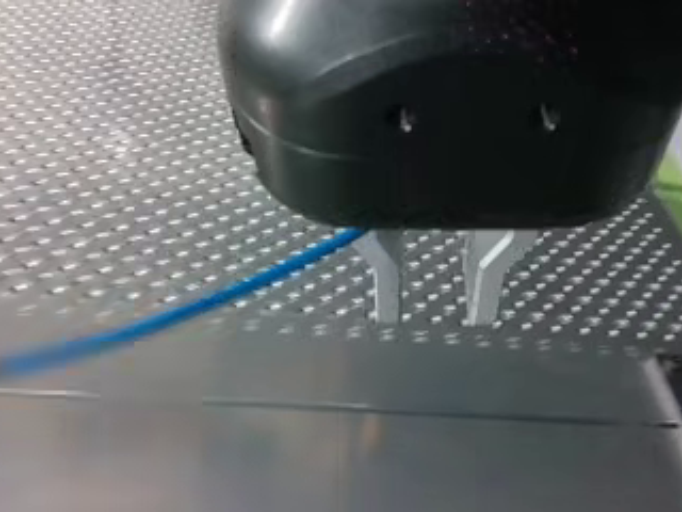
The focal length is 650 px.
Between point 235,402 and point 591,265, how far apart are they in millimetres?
278

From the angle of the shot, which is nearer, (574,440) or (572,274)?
(574,440)

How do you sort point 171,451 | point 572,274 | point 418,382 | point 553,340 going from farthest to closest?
point 572,274 → point 553,340 → point 418,382 → point 171,451

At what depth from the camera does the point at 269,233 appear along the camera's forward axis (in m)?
0.443

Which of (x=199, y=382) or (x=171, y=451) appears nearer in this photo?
(x=171, y=451)

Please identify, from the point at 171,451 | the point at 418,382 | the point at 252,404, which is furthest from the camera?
the point at 418,382

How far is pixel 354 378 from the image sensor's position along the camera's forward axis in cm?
35.5

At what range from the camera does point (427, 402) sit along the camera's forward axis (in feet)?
1.143

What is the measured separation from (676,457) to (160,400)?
0.906ft

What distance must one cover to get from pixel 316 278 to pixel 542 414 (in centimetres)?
16.0

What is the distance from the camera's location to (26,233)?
0.410 metres

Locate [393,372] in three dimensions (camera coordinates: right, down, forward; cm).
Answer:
(2.9, 6.6, 36.2)

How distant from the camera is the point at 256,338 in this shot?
36.9 centimetres

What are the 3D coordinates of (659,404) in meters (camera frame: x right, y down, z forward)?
(0.188, 0.087, 0.368)

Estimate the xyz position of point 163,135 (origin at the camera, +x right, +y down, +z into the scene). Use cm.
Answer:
(-13.6, -9.2, 51.4)

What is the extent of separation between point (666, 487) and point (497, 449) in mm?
91

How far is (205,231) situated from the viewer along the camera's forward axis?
1.423 ft

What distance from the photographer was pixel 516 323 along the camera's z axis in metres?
0.406

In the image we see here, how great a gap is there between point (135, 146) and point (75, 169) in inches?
1.96

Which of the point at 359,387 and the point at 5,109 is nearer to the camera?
the point at 359,387

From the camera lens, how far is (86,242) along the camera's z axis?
16.17 inches

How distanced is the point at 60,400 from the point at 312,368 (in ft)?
0.407

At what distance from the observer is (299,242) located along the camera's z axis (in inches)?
17.25
